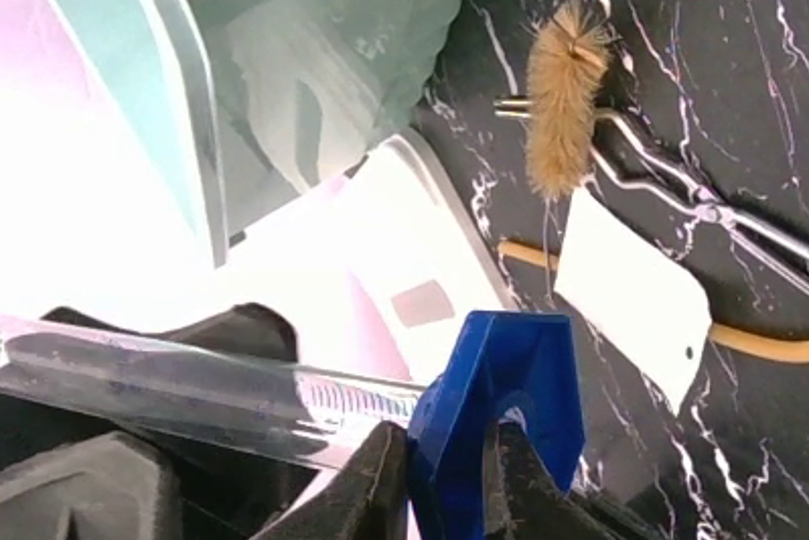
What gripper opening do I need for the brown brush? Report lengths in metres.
around 0.026 m
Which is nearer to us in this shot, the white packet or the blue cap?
the blue cap
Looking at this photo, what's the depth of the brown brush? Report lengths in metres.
around 0.324 m
